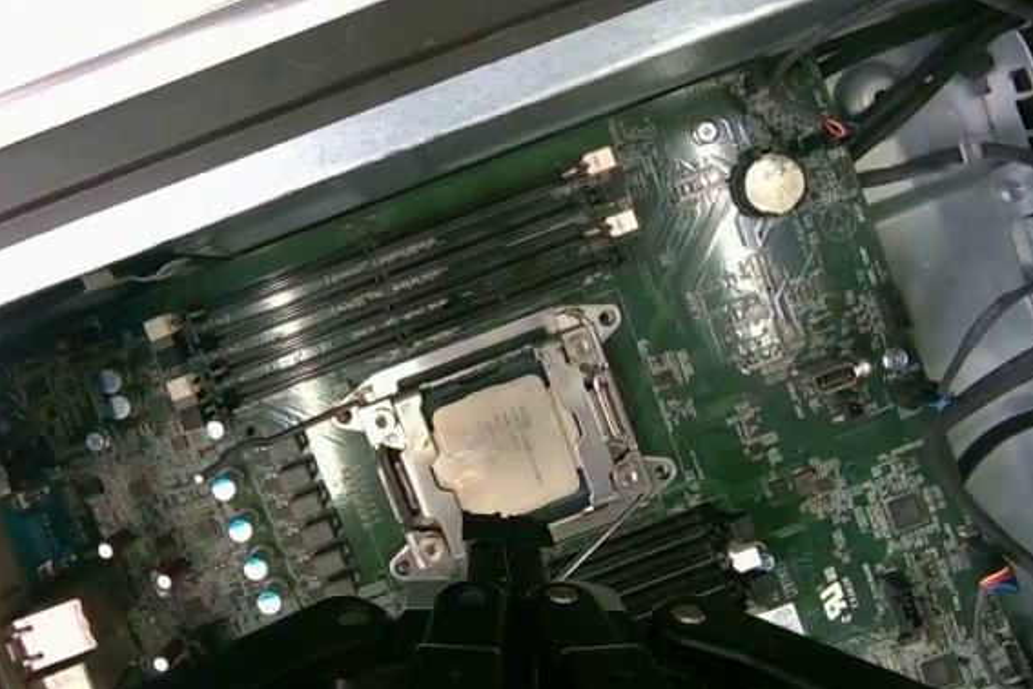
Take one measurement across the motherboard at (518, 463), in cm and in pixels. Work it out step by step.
Physical size ≈ 31.3 cm
Edge pixels: (25, 577), (921, 371)
Size in pixels = sqrt((921 - 25)^2 + (577 - 371)^2) = 919 px
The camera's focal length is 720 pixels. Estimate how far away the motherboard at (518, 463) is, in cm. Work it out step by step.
Distance = focal length * physical size / size in pixels = 720 * 31.3 / 919 = 24.5 cm
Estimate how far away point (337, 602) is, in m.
0.112
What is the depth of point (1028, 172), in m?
0.252
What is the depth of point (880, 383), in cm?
24.8
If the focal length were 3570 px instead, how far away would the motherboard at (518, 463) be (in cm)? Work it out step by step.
Distance = focal length * physical size / size in pixels = 3570 * 31.3 / 919 = 121.6 cm
